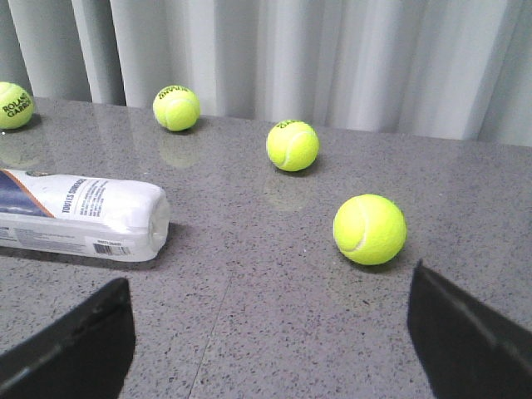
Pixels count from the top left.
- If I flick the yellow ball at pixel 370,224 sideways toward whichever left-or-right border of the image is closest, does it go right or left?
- Right
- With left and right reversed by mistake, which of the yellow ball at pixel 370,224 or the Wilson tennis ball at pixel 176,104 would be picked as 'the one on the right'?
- The Wilson tennis ball
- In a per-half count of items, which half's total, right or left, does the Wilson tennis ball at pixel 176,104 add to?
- Left
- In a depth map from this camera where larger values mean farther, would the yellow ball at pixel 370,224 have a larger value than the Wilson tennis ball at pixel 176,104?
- No
